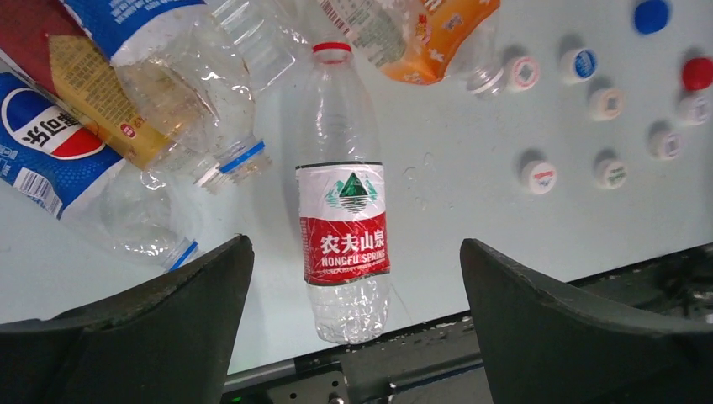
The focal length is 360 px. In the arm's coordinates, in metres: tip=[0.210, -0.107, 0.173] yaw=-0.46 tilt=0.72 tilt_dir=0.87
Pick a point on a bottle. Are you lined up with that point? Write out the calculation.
Bottle: at (340, 170)
Where the gripper would land if lowered straight down: (324, 203)
Error right in the image ≈ 0.010 m
Error up in the image ≈ 0.022 m
Image right, in the arm's axes = (cos(yaw), sin(yaw)) = (cos(-0.46), sin(-0.46)) = (0.896, -0.444)
Image up, in the arm's axes = (-sin(yaw), cos(yaw)) = (0.444, 0.896)
Move = error right * image right + error up * image up = 0.010 * (0.896, -0.444) + 0.022 * (0.444, 0.896) = (0.019, 0.015) m
New position = tip + move = (0.210, -0.107) + (0.019, 0.015) = (0.229, -0.092) m
Length of the move = sqrt(0.019^2 + 0.015^2) = 0.024 m
Lined up (within 0.02 m)? 0.024 >= 0.02, so no
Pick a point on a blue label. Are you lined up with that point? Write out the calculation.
Blue label: at (110, 18)
Where the gripper would land if lowered straight down: (324, 203)
Error right in the image ≈ -0.103 m
Error up in the image ≈ 0.098 m
Image right, in the arm's axes = (cos(yaw), sin(yaw)) = (cos(-0.46), sin(-0.46)) = (0.896, -0.444)
Image up, in the arm's axes = (-sin(yaw), cos(yaw)) = (0.444, 0.896)
Move = error right * image right + error up * image up = -0.103 * (0.896, -0.444) + 0.098 * (0.444, 0.896) = (-0.049, 0.134) m
New position = tip + move = (0.210, -0.107) + (-0.049, 0.134) = (0.161, 0.027) m
Length of the move = sqrt((-0.049)^2 + 0.134^2) = 0.143 m
Lined up (within 0.02 m)? 0.143 >= 0.02, so no
